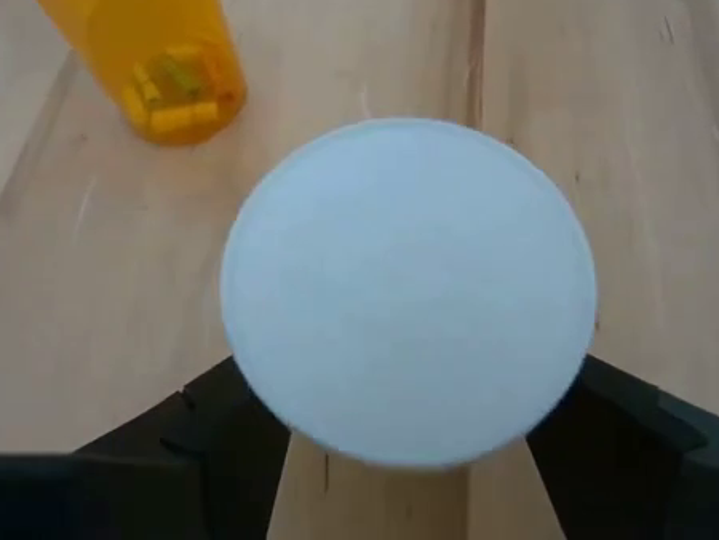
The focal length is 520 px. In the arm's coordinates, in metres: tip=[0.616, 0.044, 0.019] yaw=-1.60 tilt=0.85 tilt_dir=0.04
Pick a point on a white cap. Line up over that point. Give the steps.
White cap: pixel (334, 430)
Spot straight below the gripper: (409, 343)
Gap right in the image ≈ -0.009 m
Gap up in the image ≈ -0.025 m
Image right, in the arm's axes = (cos(yaw), sin(yaw)) = (cos(-1.60), sin(-1.60)) = (-0.029, -1.000)
Image up, in the arm's axes = (-sin(yaw), cos(yaw)) = (1.000, -0.029)
Move = gap right × image right + gap up × image up = -0.009 × (-0.029, -1.000) + (-0.025) × (1.000, -0.029) = (-0.025, 0.010) m
Goal = tip + move = (0.616, 0.044) + (-0.025, 0.010) = (0.591, 0.054) m
Distance to move = √((-0.025)² + 0.010²) = 0.027 m
Lined up before the move (within 0.02 m)? 0.027 ≥ 0.02, so no
